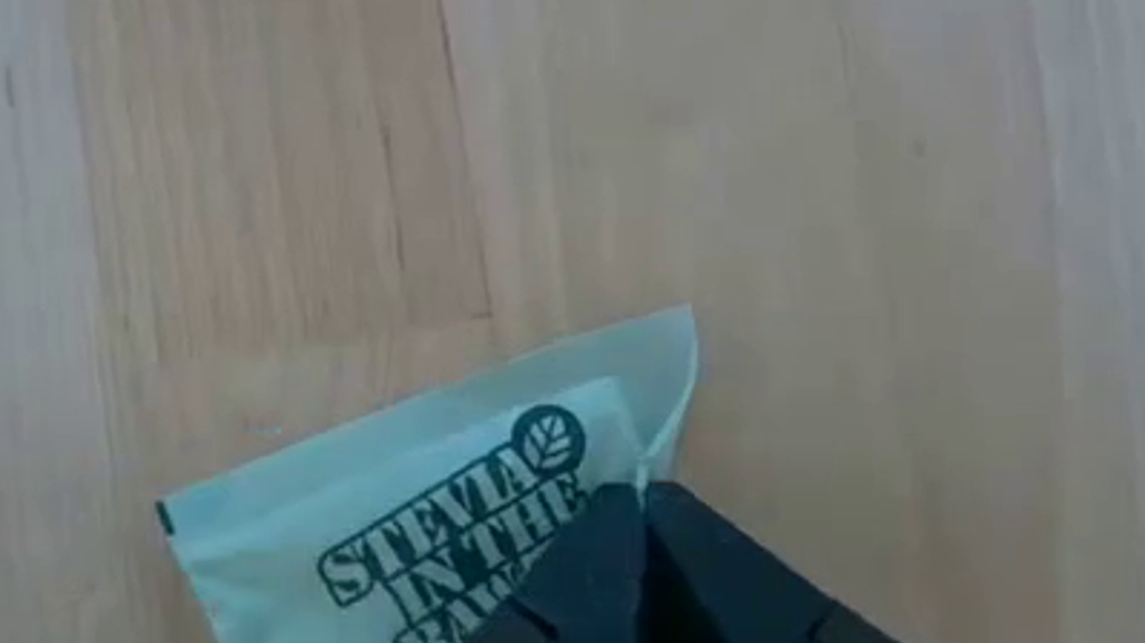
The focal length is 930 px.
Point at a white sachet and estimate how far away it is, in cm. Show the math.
Position in the image: (354, 549)
Opposite edges: (215, 627), (675, 441)
Size in the image = √((675 − 215)² + (627 − 441)²) = 496 px
Physical size ≈ 5.9 cm
Distance from the camera = focal length × physical size ÷ size in the image = 930 × 5.9 ÷ 496 = 11.1 cm
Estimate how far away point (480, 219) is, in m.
0.11
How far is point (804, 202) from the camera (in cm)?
11.2
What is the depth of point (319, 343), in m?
0.11
